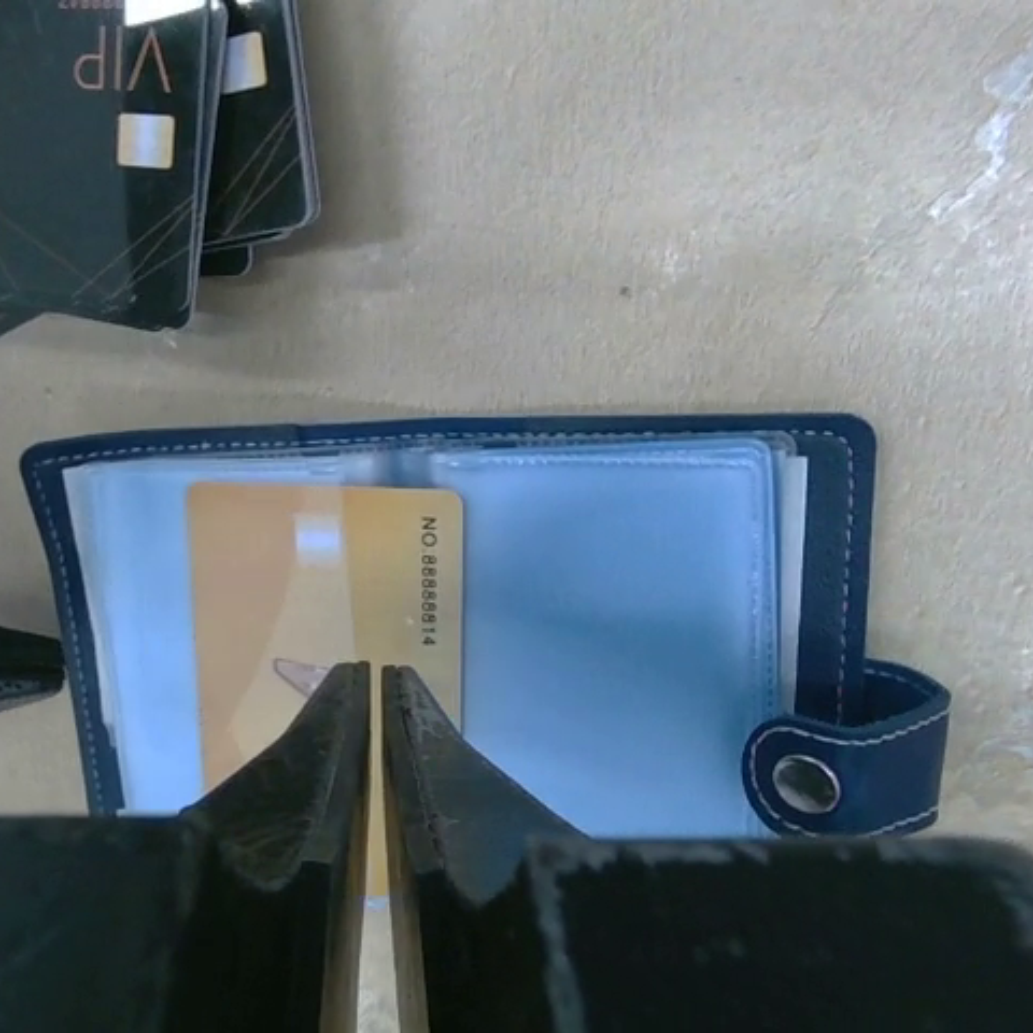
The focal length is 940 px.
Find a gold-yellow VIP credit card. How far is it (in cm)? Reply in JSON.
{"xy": [326, 564], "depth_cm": 18.1}
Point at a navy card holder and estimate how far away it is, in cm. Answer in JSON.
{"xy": [681, 704], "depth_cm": 16.9}
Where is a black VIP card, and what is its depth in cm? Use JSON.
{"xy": [9, 123], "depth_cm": 16.7}
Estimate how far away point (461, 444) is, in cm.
17.5
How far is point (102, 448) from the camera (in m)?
0.189
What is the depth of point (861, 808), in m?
0.140
